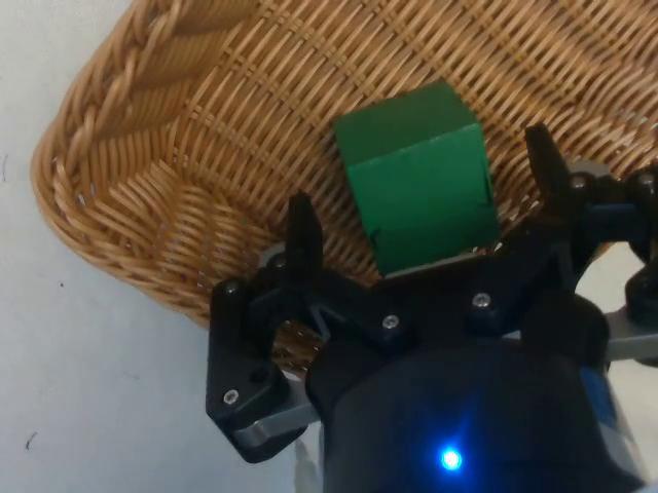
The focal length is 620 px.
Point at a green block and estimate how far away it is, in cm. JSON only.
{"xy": [412, 148], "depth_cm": 21.5}
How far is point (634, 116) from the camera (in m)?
0.25
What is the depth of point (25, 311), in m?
0.32
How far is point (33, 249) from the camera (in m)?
0.30
